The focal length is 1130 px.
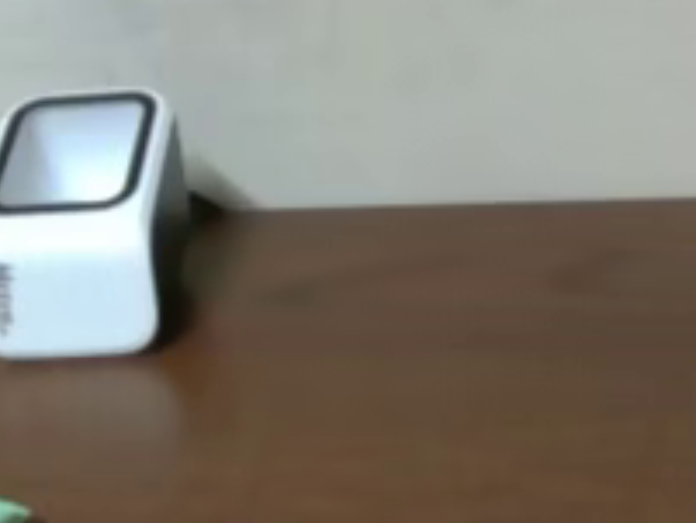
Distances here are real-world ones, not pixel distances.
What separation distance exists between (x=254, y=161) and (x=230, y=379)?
0.184m

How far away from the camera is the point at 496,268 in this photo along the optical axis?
1.773 feet

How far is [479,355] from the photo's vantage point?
0.468m

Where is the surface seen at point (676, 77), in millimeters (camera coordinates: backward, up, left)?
(-567, 90, -165)

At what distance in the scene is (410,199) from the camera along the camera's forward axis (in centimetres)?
61.9

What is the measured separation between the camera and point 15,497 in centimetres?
41.2

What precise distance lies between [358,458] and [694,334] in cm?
15.7

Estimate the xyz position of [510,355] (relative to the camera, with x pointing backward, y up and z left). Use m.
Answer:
(-0.466, -0.040, -0.068)

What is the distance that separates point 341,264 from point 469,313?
8.5cm

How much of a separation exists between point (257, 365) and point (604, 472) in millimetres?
161

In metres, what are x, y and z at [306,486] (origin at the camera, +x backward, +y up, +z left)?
(-0.400, -0.081, 0.015)

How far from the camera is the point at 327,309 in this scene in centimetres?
51.8

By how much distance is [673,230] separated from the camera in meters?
0.557

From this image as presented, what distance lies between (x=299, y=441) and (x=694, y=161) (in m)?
0.280

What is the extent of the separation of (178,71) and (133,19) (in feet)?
0.113

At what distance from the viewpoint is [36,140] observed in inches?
20.95

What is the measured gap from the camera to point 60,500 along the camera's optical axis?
0.407 m

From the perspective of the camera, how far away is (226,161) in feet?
2.058
